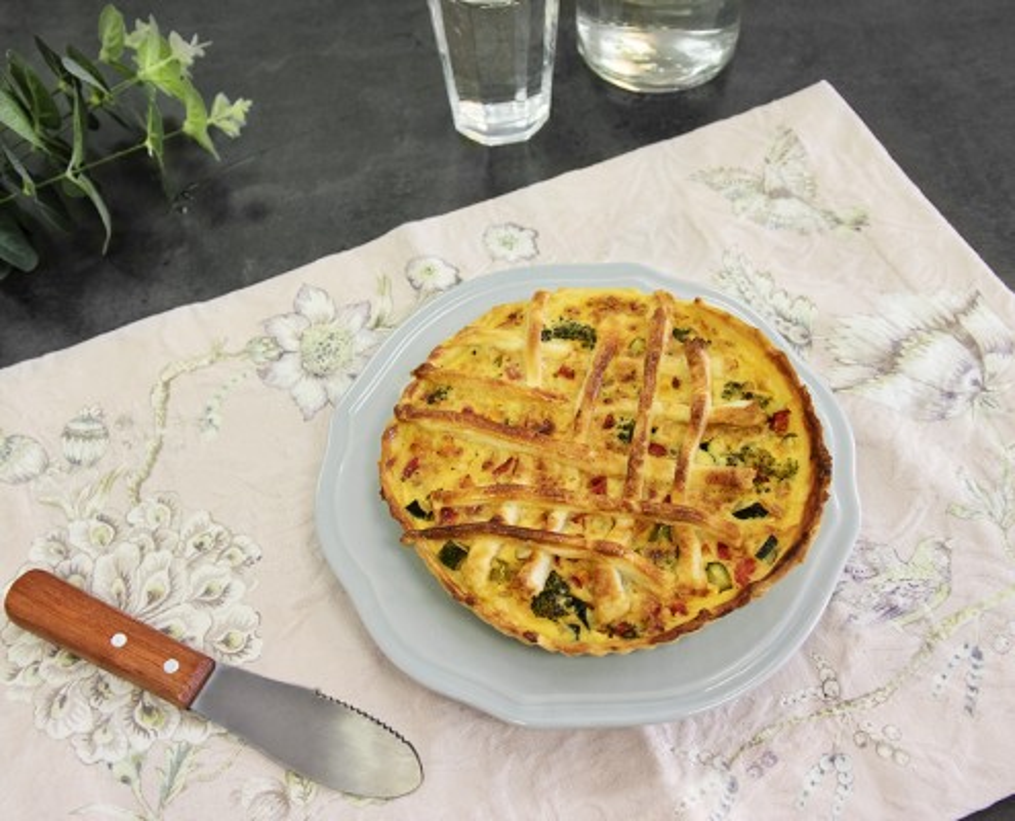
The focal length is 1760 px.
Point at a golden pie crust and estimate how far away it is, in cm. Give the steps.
Position in the image: (605, 468)
Opposite edges: (380, 468), (827, 464)
Span in the image = √((827 − 380)² + (468 − 464)²) = 447 px
Actual span ≈ 22.1 cm
Distance from the camera = focal length × actual span ÷ span in the image = 1760 × 22.1 ÷ 447 = 87.0 cm
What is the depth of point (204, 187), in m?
1.111
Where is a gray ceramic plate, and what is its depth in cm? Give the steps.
Position in the image: (509, 659)
Opposite edges: (325, 466), (800, 643)
Span in the image = √((800 − 325)² + (643 − 466)²) = 507 px
Actual span ≈ 24.9 cm
Distance from the camera = focal length × actual span ÷ span in the image = 1760 × 24.9 ÷ 507 = 86.4 cm
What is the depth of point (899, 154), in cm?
110.7
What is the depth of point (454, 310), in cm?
98.6
